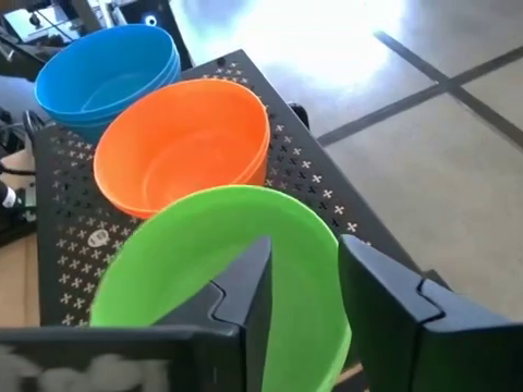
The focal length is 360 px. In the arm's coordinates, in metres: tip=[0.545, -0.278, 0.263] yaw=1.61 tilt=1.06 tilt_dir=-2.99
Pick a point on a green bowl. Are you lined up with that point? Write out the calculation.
Green bowl: pixel (180, 249)
Going straight down, the gripper lands at: (331, 330)
Error right in the image ≈ -0.082 m
Error up in the image ≈ 0.048 m
Image right, in the arm's axes = (cos(yaw), sin(yaw)) = (cos(1.61), sin(1.61)) = (-0.039, 0.999)
Image up, in the arm's axes = (-sin(yaw), cos(yaw)) = (-0.999, -0.039)
Move = error right × image right + error up × image up = -0.082 × (-0.039, 0.999) + 0.048 × (-0.999, -0.039) = (-0.045, -0.084) m
New position = tip + move = (0.545, -0.278) + (-0.045, -0.084) = (0.500, -0.362) m
Length of the move = √((-0.045)² + (-0.084)²) = 0.095 m
Lined up (within 0.02 m)? 0.095 ≥ 0.02, so no
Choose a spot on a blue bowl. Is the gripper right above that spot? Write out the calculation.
Blue bowl: pixel (110, 66)
Going straight down, the gripper lands at: (331, 330)
Error right in the image ≈ -0.184 m
Error up in the image ≈ 0.246 m
Image right, in the arm's axes = (cos(yaw), sin(yaw)) = (cos(1.61), sin(1.61)) = (-0.039, 0.999)
Image up, in the arm's axes = (-sin(yaw), cos(yaw)) = (-0.999, -0.039)
Move = error right × image right + error up × image up = -0.184 × (-0.039, 0.999) + 0.246 × (-0.999, -0.039) = (-0.239, -0.193) m
New position = tip + move = (0.545, -0.278) + (-0.239, -0.193) = (0.306, -0.471) m
Length of the move = √((-0.239)² + (-0.193)²) = 0.307 m
Lined up (within 0.02 m)? 0.307 ≥ 0.02, so no
